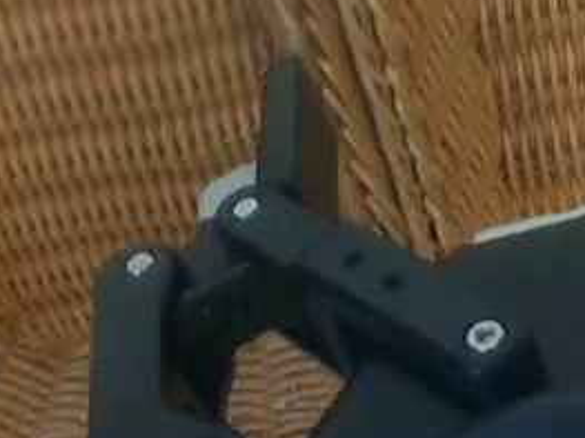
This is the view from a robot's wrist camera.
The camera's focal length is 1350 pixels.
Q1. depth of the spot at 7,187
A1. The spot at 7,187 sits about 0.485 m away.

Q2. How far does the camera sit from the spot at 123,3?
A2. Around 0.430 m.

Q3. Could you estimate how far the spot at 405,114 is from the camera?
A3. 0.378 m from the camera.

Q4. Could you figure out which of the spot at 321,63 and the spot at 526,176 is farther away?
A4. I'd go with the spot at 526,176.

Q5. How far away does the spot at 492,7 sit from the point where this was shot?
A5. Close to 0.415 m.

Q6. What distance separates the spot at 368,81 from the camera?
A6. Roughly 0.372 m.

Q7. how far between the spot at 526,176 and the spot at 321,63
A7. I get 0.112 m.

